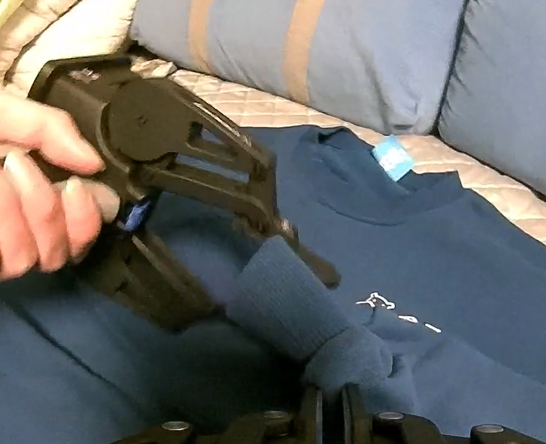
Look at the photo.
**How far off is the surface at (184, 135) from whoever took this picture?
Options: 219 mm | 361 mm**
219 mm

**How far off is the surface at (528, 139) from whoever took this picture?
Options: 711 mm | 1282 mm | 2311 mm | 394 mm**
394 mm

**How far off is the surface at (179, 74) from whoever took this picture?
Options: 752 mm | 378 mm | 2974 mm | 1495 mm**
752 mm

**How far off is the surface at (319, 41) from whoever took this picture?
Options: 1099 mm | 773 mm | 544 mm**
544 mm

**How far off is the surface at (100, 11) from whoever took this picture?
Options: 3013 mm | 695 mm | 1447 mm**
695 mm

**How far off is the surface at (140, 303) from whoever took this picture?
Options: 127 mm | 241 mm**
241 mm

